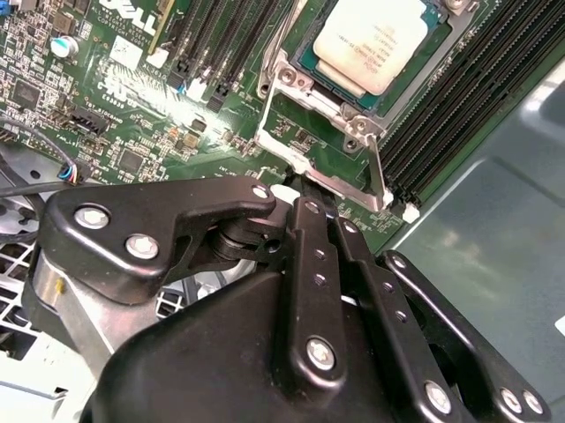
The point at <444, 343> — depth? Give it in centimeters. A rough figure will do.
11 cm or so.
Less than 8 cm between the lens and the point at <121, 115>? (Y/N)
N
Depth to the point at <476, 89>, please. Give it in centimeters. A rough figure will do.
Roughly 18 cm from the viewpoint.
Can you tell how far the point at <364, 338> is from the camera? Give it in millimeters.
The point at <364, 338> sits about 86 mm away.
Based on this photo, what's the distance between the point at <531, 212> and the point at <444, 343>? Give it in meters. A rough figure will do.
approx 0.09 m
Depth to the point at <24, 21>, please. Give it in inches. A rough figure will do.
6 in from the camera.
